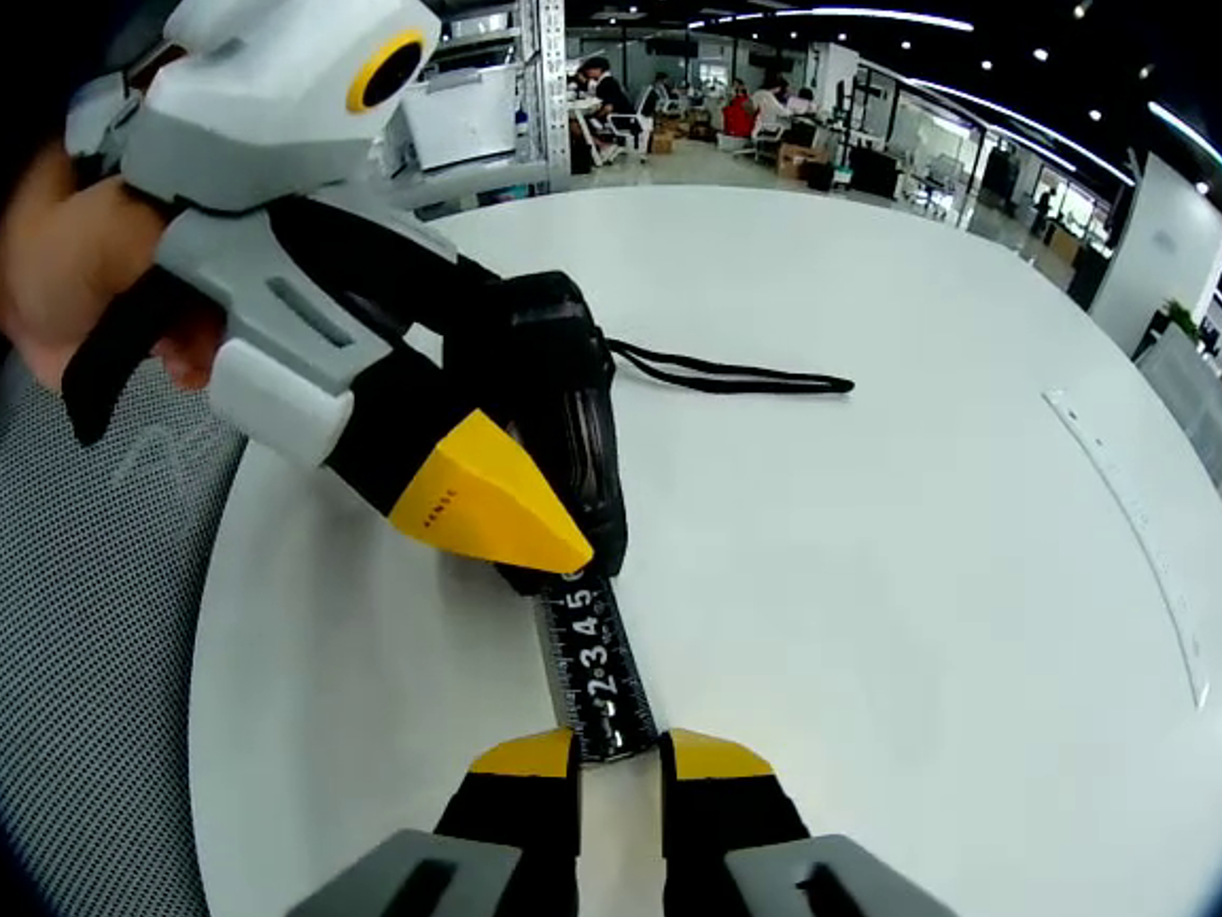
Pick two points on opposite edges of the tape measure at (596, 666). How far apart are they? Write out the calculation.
Actual span ≈ 2.5 cm
Edges: (551, 681), (634, 654)
Span in the image = √((634 - 551)² + (681 - 654)²) = 87 px
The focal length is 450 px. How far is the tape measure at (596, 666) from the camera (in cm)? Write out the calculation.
Depth = focal length × actual span / span in the image = 450 × 2.5 / 87 = 12.9 cm
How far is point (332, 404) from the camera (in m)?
0.073
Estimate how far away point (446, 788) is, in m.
0.112
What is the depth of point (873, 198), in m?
2.968
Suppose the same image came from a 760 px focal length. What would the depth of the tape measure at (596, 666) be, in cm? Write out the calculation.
Depth = focal length × actual span / span in the image = 760 × 2.5 / 87 = 21.8 cm
